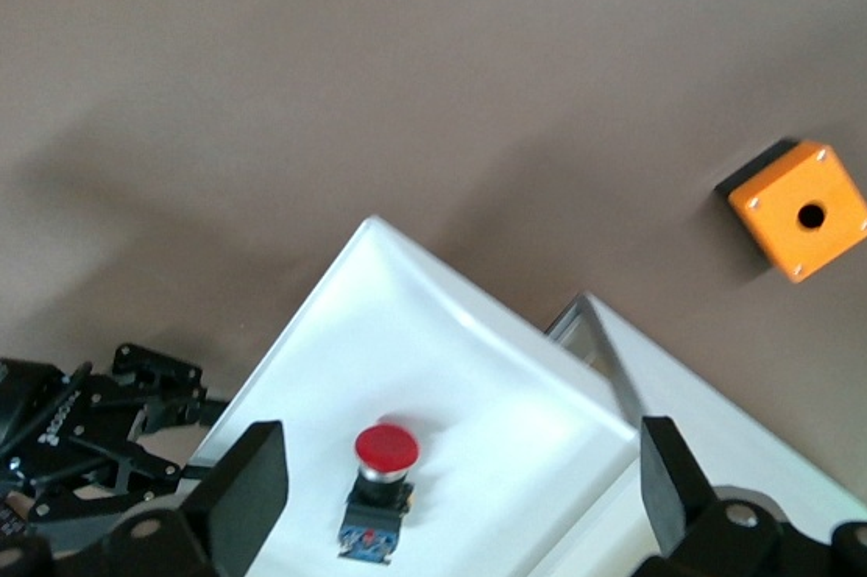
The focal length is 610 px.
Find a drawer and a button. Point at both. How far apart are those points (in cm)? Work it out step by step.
Drawer: pixel (406, 334), depth ≈ 36.3 cm
Button: pixel (384, 456), depth ≈ 34.8 cm
Gap across the image ≈ 6.8 cm
Depth gap = 36.3 - 34.8 = 1.5 cm
Total distance = √(gap across the image² + depth gap²) = √(6.8² + 1.5²) = 7.0 cm
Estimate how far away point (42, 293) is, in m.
0.505
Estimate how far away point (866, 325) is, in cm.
52.9
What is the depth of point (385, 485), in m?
0.350
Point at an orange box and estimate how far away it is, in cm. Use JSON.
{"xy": [803, 214], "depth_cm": 44.4}
